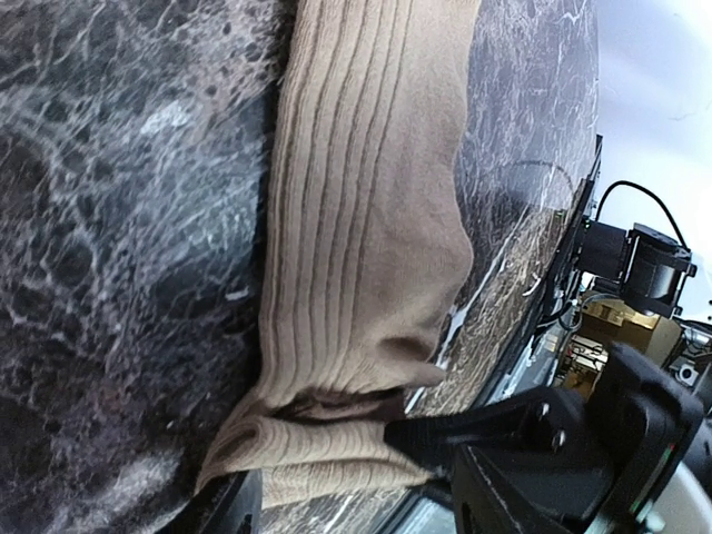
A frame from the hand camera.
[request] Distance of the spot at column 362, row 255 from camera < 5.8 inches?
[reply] Yep
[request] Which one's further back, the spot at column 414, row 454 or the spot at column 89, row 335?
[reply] The spot at column 414, row 454 is further.
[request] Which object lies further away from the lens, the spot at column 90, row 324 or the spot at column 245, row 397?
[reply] The spot at column 245, row 397 is deeper.
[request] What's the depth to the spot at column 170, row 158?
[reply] Roughly 2.4 inches.
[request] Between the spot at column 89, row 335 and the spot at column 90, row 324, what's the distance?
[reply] Around 0.1 inches, point to point.
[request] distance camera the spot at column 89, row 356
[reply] It's about 2.3 inches away.
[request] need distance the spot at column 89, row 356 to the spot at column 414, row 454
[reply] About 4.4 inches.
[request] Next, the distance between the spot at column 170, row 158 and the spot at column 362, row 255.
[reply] About 2.2 inches, straight-line.
